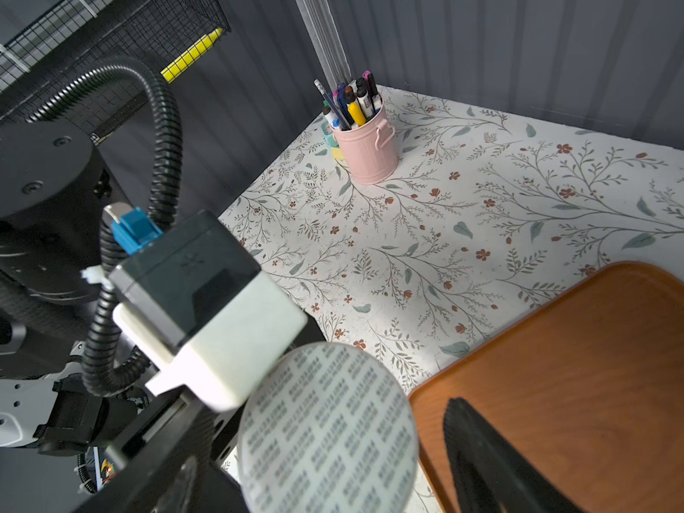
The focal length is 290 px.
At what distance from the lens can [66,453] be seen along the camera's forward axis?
37.0cm

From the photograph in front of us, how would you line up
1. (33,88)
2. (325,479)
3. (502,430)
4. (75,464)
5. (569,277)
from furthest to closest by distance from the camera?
(75,464) → (33,88) → (569,277) → (502,430) → (325,479)

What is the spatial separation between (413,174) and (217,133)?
1.445 feet

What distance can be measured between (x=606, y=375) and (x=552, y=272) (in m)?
0.110

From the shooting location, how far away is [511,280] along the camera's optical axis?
1.191ft

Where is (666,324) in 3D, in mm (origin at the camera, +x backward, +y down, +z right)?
(-288, 61, 312)

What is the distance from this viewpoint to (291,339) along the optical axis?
0.267ft

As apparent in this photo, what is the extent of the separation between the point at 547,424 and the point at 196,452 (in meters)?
0.327

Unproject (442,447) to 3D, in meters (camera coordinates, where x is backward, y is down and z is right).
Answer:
(-0.306, 0.186, 0.104)

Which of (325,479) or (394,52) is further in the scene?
(394,52)

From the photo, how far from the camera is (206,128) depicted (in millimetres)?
612

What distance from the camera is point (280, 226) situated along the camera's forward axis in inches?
22.44

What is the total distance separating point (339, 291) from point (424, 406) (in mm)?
188

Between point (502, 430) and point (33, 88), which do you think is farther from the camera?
point (33, 88)

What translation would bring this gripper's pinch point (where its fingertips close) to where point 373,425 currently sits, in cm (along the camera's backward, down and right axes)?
(1.4, -0.5, 1.1)

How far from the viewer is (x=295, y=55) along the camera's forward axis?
0.665 m

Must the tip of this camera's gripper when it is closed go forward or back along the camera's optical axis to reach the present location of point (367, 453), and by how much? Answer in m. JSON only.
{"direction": "back", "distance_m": 0.018}

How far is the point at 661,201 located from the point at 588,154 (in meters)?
0.098

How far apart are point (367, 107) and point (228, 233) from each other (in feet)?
1.363

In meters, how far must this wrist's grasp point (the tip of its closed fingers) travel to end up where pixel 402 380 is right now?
0.285

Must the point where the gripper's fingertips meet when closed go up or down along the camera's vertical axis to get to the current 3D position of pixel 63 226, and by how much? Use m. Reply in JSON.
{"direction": "up", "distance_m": 0.060}

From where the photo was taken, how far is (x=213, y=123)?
61.7 cm

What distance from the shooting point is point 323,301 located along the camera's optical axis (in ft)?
1.477

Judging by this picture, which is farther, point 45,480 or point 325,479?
point 45,480

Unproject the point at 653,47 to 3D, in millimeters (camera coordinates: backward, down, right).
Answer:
(-325, -215, 343)

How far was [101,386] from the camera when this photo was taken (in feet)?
0.359

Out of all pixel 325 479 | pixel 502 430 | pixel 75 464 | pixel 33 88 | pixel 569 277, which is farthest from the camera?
pixel 75 464
